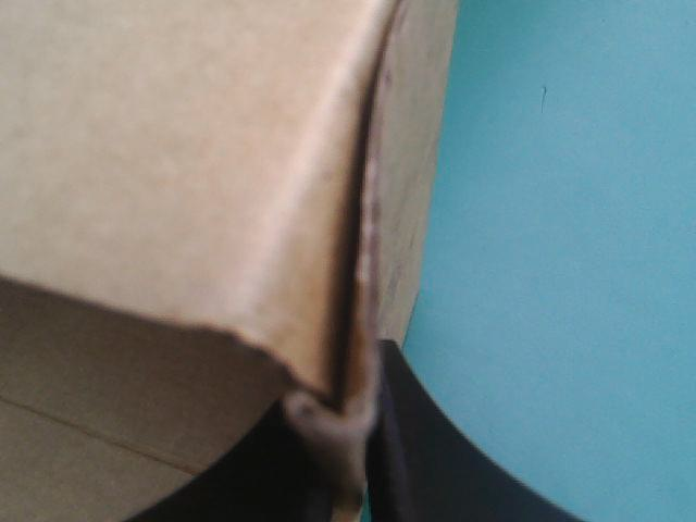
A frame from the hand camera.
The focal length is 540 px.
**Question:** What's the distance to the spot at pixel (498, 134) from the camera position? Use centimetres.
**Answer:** around 27.1 cm

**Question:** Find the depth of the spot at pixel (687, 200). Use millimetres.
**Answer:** around 249 mm

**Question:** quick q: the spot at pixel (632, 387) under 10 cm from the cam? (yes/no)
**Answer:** no

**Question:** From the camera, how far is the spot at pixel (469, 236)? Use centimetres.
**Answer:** around 25.0 cm

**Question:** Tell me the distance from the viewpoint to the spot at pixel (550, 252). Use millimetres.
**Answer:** around 244 mm

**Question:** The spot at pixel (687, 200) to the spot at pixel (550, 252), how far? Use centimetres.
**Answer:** around 6.9 cm

